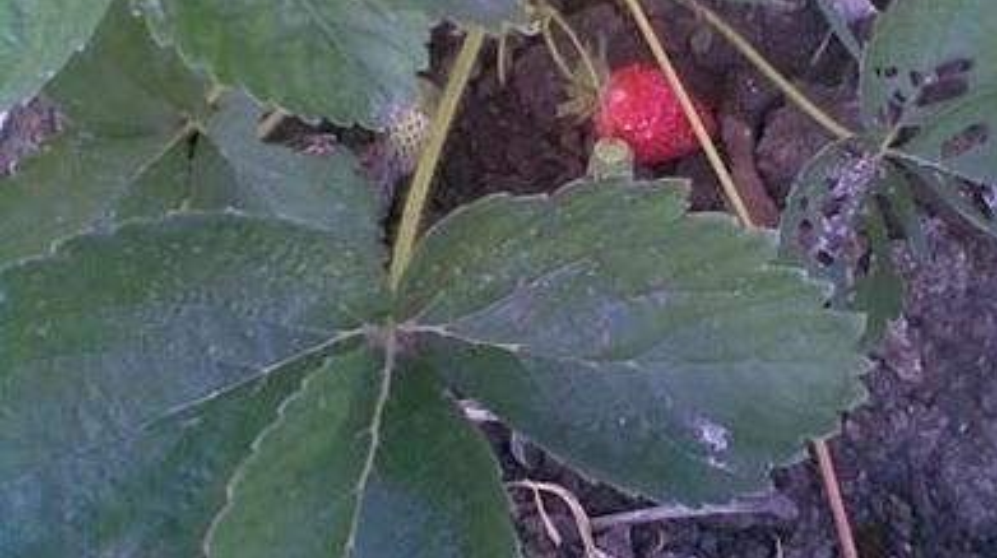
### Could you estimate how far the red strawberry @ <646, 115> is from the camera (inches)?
Maybe 21.9 inches.

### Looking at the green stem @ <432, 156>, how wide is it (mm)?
Something like 3 millimeters.

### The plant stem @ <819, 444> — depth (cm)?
52.5 centimeters.

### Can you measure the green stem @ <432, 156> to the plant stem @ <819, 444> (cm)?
It's about 9.2 centimeters.

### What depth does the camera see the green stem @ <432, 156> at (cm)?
I'd estimate 51.9 centimeters.

